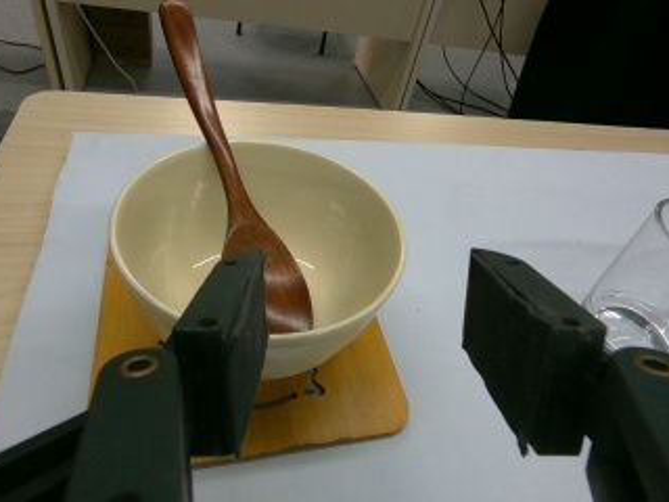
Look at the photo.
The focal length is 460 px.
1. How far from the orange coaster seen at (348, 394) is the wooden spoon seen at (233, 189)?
111 millimeters.
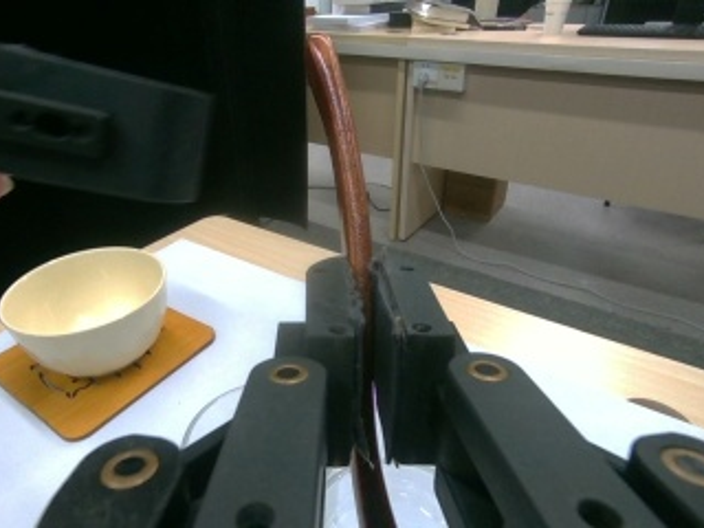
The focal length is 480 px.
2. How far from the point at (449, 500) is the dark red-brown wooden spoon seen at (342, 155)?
60 millimeters.
